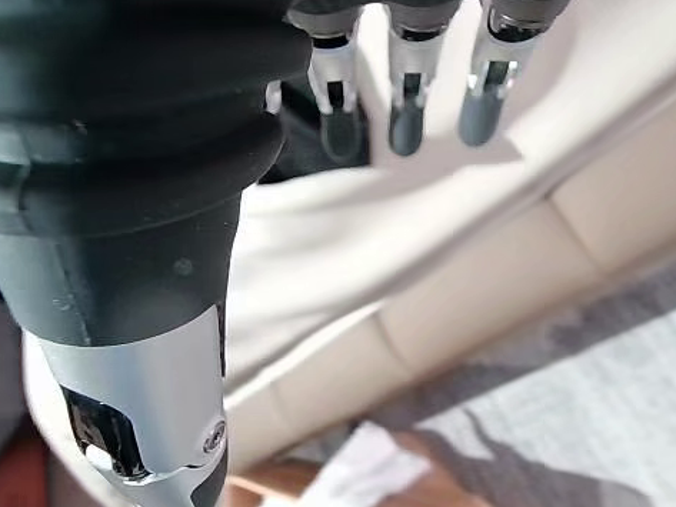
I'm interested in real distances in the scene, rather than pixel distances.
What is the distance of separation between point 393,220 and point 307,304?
12.7cm

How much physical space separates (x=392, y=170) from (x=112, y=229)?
10.94 inches

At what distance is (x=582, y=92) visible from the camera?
0.277m

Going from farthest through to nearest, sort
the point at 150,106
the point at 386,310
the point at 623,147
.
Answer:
1. the point at 386,310
2. the point at 623,147
3. the point at 150,106

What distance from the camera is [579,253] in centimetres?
34.2

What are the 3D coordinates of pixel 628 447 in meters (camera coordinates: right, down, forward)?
(0.326, 0.218, 0.507)

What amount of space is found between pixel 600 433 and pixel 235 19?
24.35 inches

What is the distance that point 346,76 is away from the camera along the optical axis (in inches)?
5.66

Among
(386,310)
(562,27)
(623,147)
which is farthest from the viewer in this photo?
(386,310)

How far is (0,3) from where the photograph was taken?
1.53 inches

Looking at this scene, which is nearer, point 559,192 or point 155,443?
point 155,443

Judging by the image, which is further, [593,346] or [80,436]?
[593,346]

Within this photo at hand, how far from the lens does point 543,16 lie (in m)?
0.113

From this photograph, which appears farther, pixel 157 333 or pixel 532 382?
pixel 532 382

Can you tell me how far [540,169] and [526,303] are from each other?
116 mm

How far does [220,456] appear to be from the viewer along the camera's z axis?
0.085 m

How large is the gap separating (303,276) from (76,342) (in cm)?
34.2

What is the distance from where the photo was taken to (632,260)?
1.087 feet

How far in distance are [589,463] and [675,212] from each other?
36.6 centimetres

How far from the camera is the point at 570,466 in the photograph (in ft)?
1.798

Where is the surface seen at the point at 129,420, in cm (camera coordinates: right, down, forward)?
(-3.2, 2.6, 7.0)

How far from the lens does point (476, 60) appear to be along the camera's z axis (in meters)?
0.139

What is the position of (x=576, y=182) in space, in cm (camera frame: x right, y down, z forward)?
(17.4, -5.2, 33.3)
